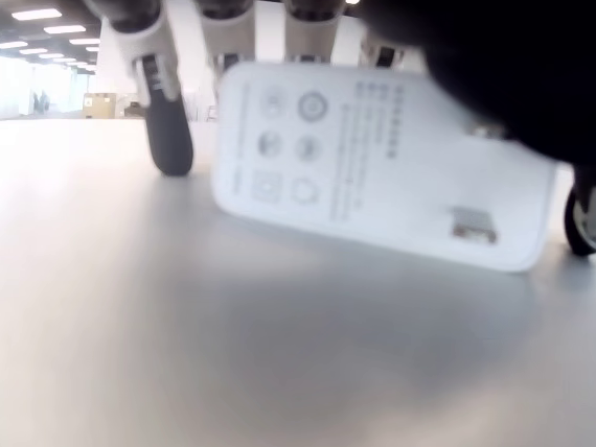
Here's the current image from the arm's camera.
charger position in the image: (369, 160)
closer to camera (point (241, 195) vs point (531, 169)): point (531, 169)
